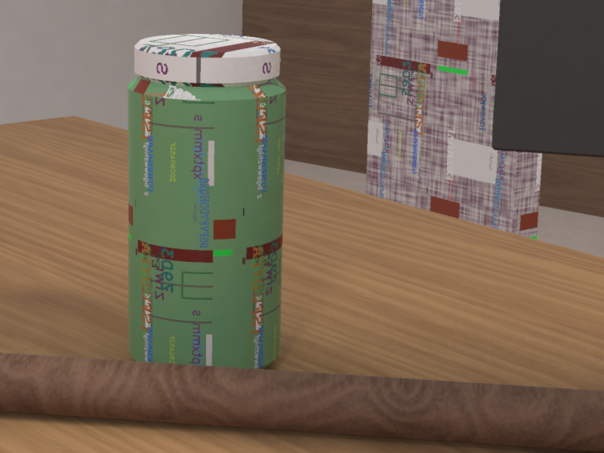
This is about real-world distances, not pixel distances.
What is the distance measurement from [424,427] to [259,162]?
13.9 cm

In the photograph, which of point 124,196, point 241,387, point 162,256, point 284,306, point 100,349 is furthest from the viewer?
point 124,196

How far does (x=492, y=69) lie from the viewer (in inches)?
85.58

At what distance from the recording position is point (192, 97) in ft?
2.18

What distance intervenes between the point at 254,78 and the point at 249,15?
3679mm

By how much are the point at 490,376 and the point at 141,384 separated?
0.17 metres

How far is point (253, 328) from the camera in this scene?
2.291 feet

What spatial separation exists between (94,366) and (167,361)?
5.6cm

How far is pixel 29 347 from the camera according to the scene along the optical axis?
0.74 metres

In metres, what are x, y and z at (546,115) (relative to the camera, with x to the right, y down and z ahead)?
(0.083, -0.038, 0.528)

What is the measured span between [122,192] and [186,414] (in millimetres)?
443

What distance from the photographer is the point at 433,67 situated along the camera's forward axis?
7.410 ft

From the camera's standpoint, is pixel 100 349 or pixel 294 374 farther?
pixel 100 349

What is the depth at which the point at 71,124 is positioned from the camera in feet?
4.26

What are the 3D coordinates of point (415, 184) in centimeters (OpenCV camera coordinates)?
(17.0, -6.3, 232.2)

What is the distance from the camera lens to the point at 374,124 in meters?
2.37

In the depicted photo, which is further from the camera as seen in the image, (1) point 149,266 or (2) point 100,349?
(2) point 100,349

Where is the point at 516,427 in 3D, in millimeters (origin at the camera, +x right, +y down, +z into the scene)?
(86, 81, 624)

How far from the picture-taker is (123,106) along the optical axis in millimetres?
4007

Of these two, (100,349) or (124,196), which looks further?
(124,196)

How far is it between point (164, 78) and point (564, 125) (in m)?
0.21

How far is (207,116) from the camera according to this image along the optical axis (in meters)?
0.67

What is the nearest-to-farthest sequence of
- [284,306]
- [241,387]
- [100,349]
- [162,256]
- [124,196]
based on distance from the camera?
[241,387], [162,256], [100,349], [284,306], [124,196]
